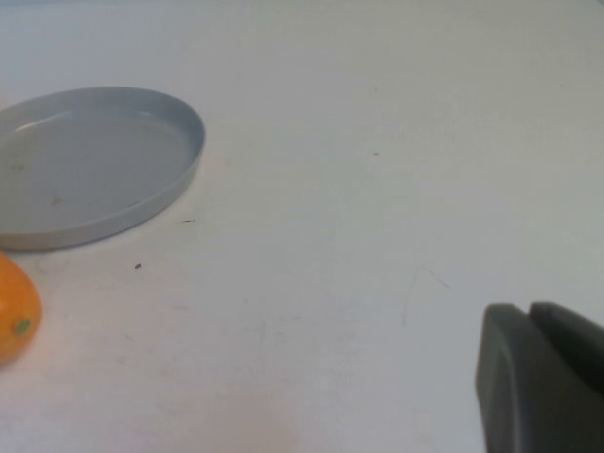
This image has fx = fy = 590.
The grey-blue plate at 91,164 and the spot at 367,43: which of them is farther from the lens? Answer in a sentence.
Between the grey-blue plate at 91,164 and the spot at 367,43, the one lying at greater depth is the spot at 367,43.
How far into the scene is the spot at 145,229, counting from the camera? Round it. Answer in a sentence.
The spot at 145,229 is at a depth of 15 inches.
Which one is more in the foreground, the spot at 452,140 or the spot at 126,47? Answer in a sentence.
Of the spot at 452,140 and the spot at 126,47, the one in front from the camera's view is the spot at 452,140.
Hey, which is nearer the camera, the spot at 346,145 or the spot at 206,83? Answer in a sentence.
Measured from the camera, the closer of the spot at 346,145 and the spot at 206,83 is the spot at 346,145.
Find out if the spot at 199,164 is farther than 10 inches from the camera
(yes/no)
yes
